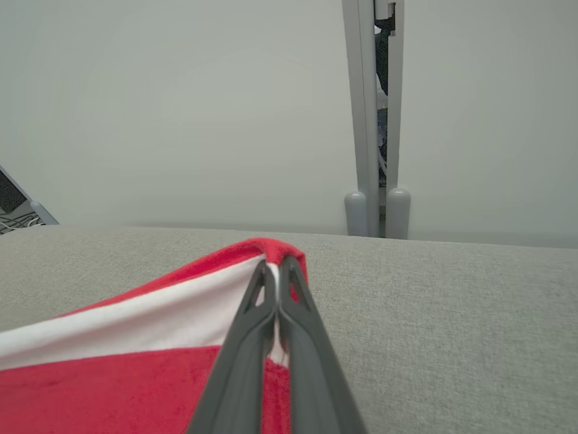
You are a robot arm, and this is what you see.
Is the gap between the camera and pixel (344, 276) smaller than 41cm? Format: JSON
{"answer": true}

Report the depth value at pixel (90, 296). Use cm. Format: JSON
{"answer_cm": 28.0}

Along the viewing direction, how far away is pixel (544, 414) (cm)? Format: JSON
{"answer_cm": 16.2}

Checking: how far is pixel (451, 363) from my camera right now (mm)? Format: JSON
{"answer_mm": 191}

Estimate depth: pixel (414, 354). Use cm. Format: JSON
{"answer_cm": 19.9}

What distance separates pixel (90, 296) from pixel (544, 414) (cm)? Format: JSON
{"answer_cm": 35.8}

